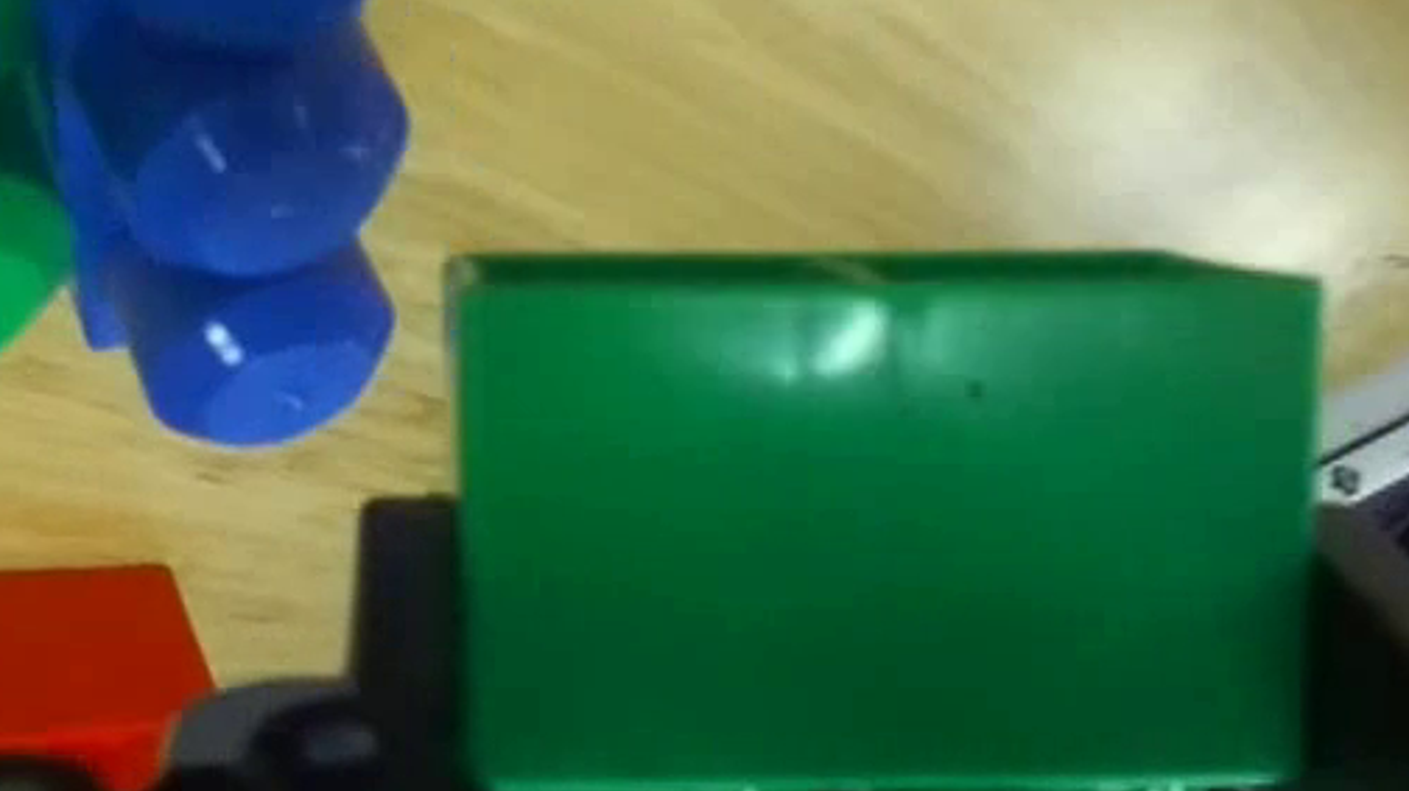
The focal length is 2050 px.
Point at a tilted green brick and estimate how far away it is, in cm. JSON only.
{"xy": [890, 532], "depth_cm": 14.3}
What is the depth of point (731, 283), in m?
0.143
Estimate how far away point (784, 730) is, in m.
0.145
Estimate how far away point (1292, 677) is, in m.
0.153
